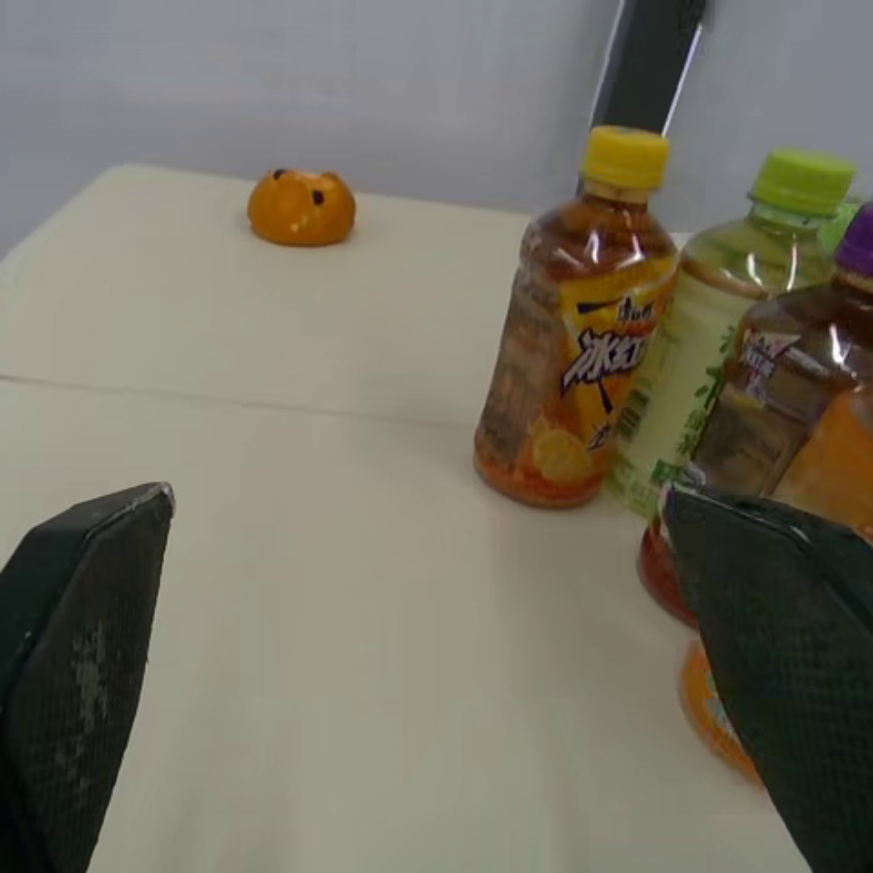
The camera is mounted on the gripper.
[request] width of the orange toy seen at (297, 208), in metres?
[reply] 0.061 m.
